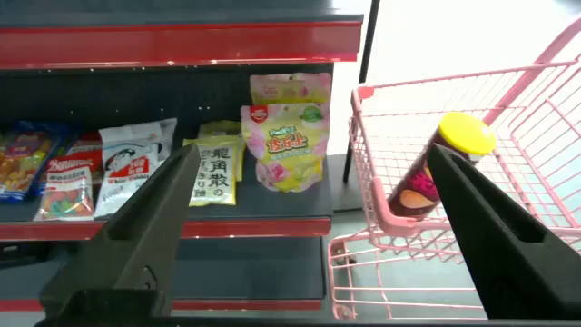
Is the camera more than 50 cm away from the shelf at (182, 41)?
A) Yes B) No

B)

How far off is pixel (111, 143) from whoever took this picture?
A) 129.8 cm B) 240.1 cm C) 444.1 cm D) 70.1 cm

D)

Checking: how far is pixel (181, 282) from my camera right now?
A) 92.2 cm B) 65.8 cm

A)

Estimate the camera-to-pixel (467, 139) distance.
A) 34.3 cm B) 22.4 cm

A)

